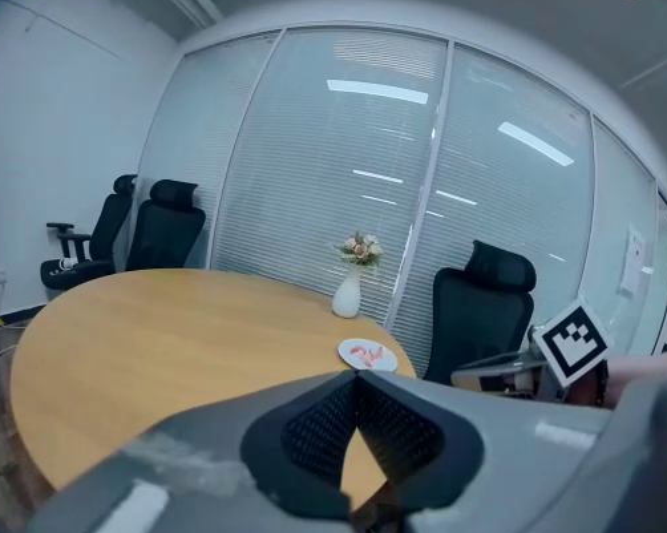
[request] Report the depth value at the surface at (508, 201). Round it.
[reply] Approx. 75 centimetres.
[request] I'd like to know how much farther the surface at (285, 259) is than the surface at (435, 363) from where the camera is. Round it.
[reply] Approx. 38 centimetres.
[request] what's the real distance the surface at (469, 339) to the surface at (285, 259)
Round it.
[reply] Approx. 92 centimetres.
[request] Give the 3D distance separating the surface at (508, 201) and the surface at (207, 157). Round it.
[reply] Approx. 171 centimetres.
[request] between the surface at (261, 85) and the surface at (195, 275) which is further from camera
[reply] The surface at (261, 85).
